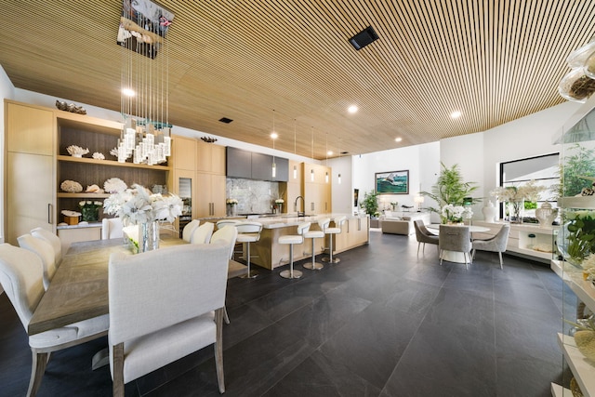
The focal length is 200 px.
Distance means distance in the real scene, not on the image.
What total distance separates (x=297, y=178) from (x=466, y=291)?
5.42 metres

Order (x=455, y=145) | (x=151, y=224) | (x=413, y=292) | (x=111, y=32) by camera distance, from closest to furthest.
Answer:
(x=151, y=224) → (x=111, y=32) → (x=413, y=292) → (x=455, y=145)

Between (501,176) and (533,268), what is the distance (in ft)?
7.71

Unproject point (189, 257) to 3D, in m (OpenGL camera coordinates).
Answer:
(-0.60, -0.32, -1.12)

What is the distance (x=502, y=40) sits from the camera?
2.33 metres

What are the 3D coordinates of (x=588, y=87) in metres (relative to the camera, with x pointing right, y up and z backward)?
(1.53, 0.58, -1.06)

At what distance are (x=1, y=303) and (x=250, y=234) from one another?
3000 mm

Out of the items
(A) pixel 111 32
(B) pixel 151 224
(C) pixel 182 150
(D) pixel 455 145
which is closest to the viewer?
(B) pixel 151 224

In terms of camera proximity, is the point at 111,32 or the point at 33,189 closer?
the point at 111,32

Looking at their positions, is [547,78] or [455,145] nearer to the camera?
[547,78]

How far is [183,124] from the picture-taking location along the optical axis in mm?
4742

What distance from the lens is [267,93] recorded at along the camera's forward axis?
3445 mm

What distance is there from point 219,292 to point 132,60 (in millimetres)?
3166

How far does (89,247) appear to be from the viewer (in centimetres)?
232

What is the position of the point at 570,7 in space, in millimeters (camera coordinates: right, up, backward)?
(2631, 1837, -1957)

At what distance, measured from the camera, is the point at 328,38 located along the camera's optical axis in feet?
7.46

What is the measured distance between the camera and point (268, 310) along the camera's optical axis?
2.32 m

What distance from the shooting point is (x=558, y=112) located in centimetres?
395

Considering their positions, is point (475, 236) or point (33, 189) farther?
point (475, 236)

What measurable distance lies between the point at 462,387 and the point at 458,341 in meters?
0.55

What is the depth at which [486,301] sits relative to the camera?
2547 millimetres

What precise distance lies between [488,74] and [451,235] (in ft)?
8.76

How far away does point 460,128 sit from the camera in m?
5.21
